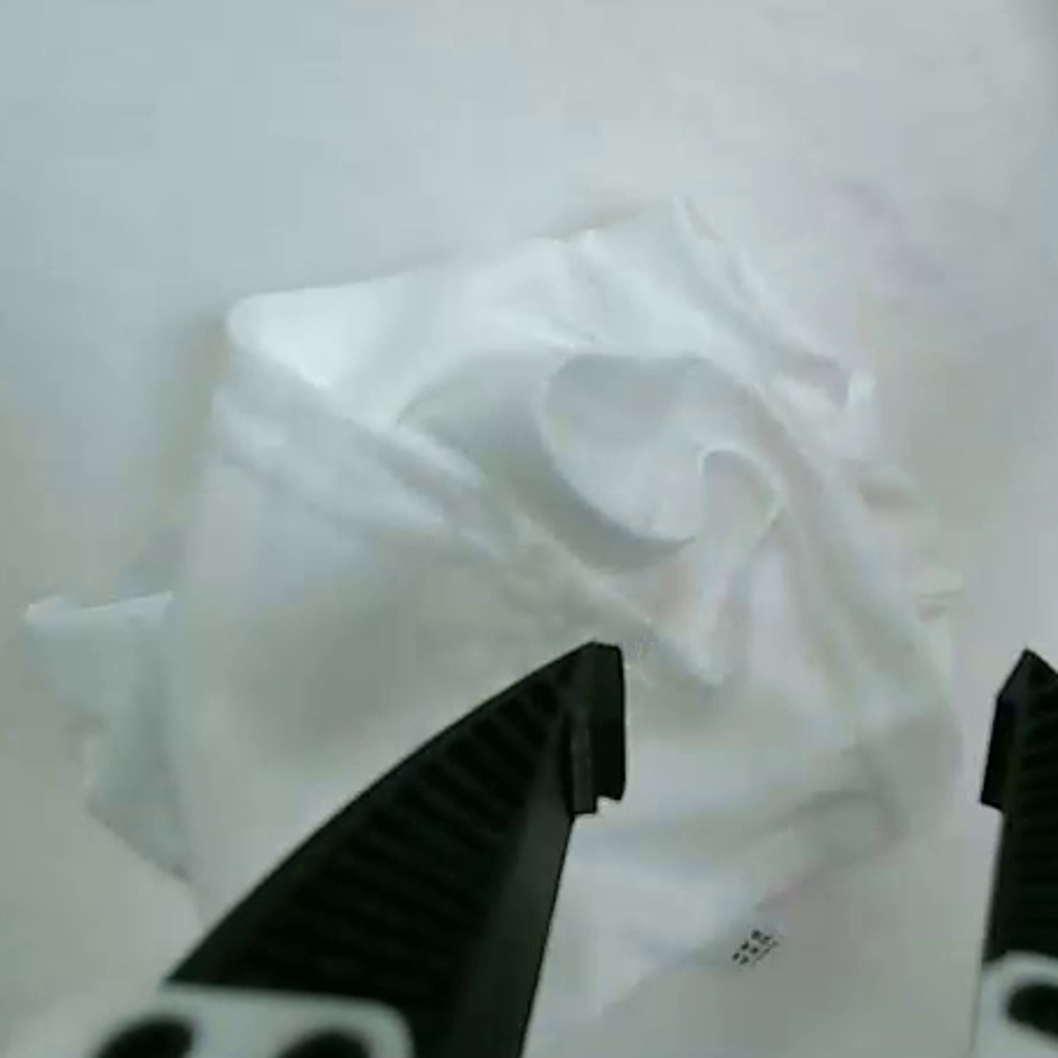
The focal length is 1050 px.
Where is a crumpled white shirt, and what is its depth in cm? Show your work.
Position in the image: (517, 577)
Edges: (84, 780), (910, 479)
Size in pixels = sqrt((910 - 84)^2 + (780 - 479)^2) = 879 px
Actual size: about 20.3 cm
Distance = focal length * actual size / size in pixels = 1050 * 20.3 / 879 = 24.2 cm
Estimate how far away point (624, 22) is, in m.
0.203
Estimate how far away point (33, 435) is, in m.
0.229
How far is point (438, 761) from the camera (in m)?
0.108
